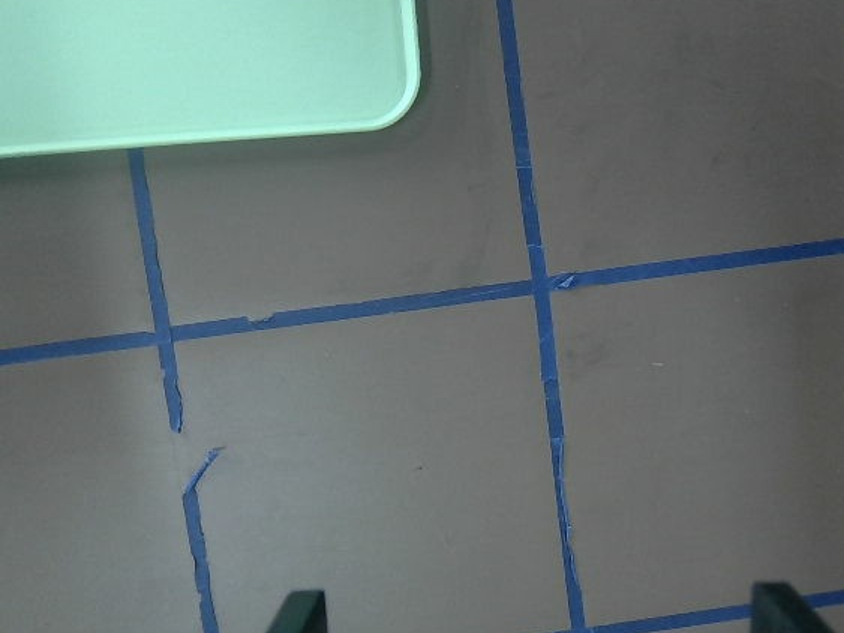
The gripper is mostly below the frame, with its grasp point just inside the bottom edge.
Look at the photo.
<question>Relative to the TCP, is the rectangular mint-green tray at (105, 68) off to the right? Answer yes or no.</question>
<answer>No</answer>
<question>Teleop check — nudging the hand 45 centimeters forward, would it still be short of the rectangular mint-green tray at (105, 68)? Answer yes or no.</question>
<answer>No</answer>
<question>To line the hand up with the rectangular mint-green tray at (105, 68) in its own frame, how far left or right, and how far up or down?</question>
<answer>Left by 24.7 centimeters, then up by 20.4 centimeters</answer>
